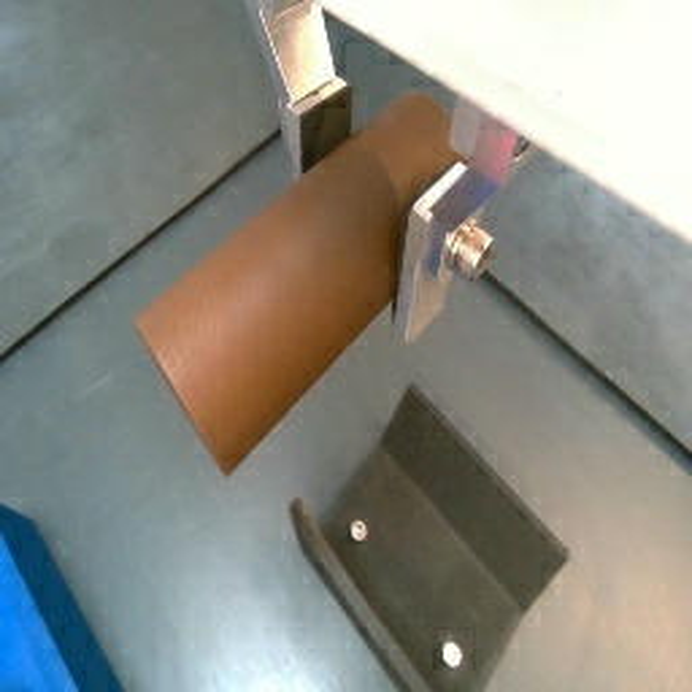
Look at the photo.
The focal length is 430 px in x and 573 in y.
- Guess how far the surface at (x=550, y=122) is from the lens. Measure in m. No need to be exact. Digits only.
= 0.06
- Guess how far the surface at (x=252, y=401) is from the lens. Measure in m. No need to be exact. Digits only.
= 0.12
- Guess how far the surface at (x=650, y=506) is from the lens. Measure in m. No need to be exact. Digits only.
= 0.29
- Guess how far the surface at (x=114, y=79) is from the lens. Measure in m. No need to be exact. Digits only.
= 0.35
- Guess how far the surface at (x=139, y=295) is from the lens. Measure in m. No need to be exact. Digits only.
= 0.36
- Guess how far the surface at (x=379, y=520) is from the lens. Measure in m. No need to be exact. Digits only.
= 0.28
